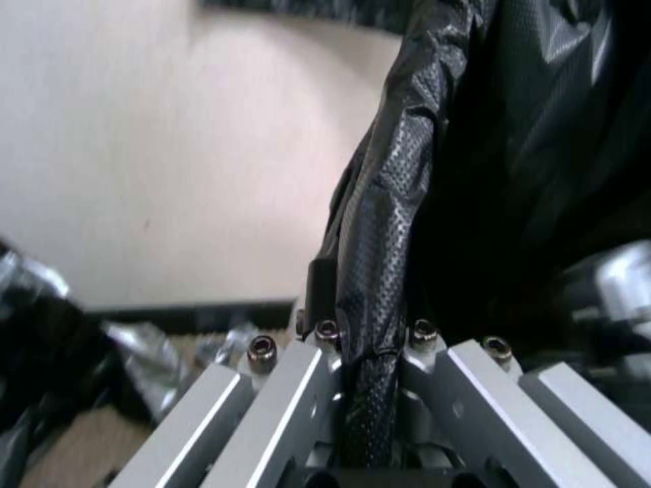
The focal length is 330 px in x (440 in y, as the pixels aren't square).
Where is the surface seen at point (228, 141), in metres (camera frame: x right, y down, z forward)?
(-0.127, -0.100, 0.431)

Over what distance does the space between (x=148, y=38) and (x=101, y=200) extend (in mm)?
172

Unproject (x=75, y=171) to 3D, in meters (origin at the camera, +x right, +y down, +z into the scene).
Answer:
(-0.305, -0.066, 0.400)

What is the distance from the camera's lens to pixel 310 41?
0.401 meters

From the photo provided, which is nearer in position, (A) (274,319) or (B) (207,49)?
(B) (207,49)

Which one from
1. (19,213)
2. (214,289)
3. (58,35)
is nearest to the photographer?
(58,35)

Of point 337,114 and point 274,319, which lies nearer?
point 337,114

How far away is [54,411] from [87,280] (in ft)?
0.436

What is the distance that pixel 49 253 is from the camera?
0.439 metres

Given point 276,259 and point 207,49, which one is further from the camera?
point 276,259

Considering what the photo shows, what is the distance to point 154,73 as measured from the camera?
375 mm

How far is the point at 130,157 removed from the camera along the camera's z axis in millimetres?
409

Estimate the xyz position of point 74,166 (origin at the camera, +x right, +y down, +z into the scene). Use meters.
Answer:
(-0.305, -0.070, 0.397)

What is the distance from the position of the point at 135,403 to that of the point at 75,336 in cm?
9.4

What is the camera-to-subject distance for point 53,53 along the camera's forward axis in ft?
1.124

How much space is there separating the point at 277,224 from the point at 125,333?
22.6 cm

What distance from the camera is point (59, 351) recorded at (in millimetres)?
368

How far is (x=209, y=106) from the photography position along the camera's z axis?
1.330 feet

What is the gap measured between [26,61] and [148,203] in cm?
16.0

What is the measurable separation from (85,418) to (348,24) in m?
0.503

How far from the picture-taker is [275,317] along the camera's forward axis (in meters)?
0.586

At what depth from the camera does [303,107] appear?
43.5cm

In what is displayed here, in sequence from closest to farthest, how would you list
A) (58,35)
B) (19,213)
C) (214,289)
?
(58,35) < (19,213) < (214,289)
